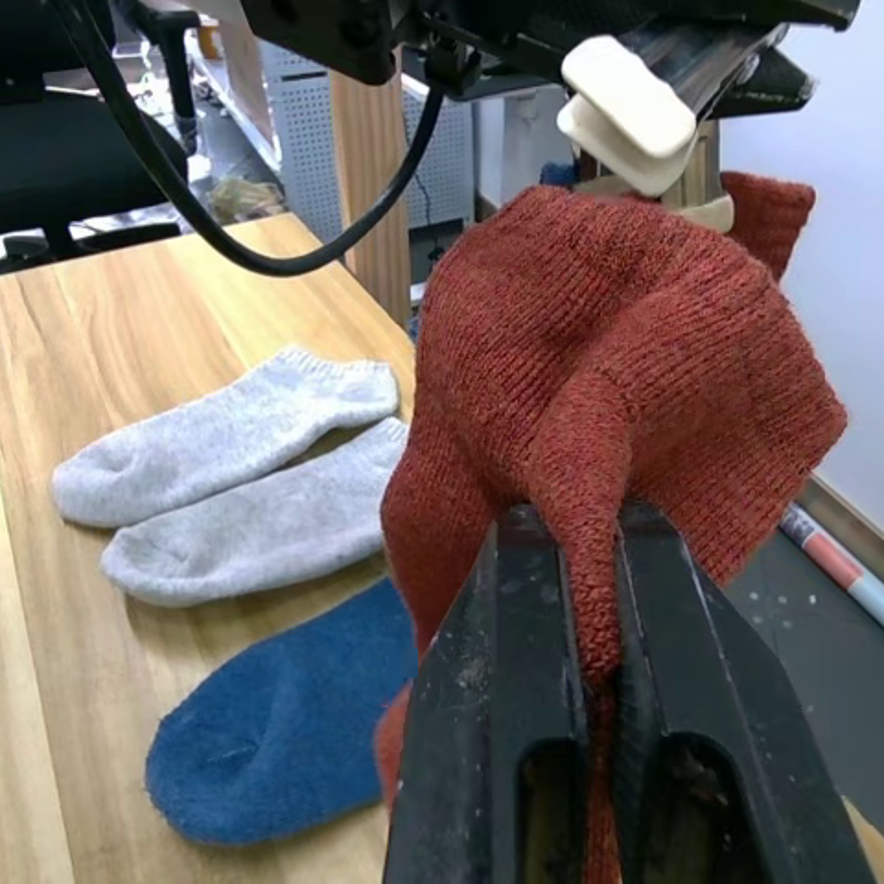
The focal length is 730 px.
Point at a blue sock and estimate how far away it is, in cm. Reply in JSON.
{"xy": [262, 756], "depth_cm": 25.8}
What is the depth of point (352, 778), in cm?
26.1
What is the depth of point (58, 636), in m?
0.30
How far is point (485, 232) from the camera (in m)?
0.12
